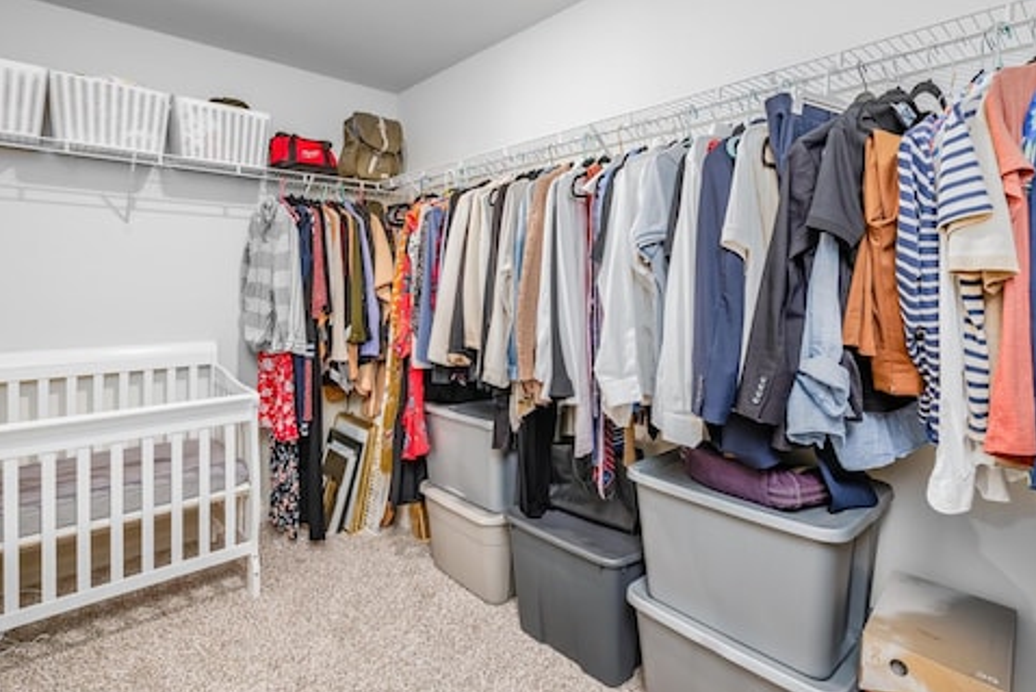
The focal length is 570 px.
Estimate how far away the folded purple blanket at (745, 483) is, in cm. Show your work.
Endpoints: (683, 465), (828, 496)
Actual size ~ 35.0 cm
Size in pixels = sqrt((828 - 683)**2 + (496 - 465)**2) = 148 px
Depth = focal length * actual size / size in pixels = 570 * 35.0 / 148 = 134.8 cm
